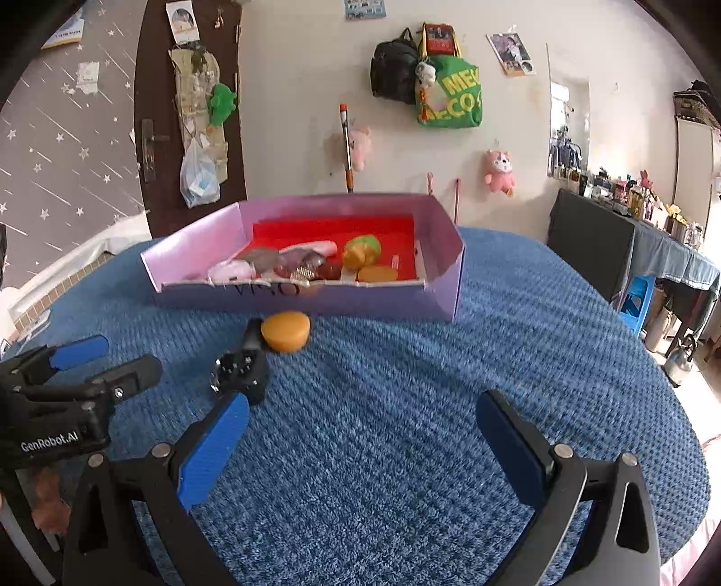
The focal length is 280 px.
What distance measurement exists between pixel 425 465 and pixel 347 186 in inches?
51.87

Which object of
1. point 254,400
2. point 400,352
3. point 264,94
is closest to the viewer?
point 254,400

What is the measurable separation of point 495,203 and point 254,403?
1.528 metres

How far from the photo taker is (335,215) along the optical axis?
0.390 m

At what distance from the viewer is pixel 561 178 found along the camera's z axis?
3.686 ft

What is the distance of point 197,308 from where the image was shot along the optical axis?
24.7 centimetres

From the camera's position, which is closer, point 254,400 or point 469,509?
point 469,509

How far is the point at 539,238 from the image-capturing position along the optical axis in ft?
4.409

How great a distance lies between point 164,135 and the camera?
2.307ft

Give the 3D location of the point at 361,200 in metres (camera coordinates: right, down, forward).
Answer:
(0.001, -0.162, 0.375)

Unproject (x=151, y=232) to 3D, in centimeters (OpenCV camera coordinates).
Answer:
(-77.0, -29.5, 77.0)

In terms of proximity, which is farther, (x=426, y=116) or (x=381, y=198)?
(x=426, y=116)

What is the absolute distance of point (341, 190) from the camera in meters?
1.380

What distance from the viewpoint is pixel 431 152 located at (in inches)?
47.18

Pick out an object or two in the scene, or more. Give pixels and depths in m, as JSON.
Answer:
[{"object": "green bag", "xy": [451, 97], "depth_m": 0.903}]

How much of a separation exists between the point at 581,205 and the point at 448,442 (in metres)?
1.433

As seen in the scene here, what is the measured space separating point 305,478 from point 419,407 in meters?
0.076

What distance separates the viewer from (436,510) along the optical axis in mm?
100
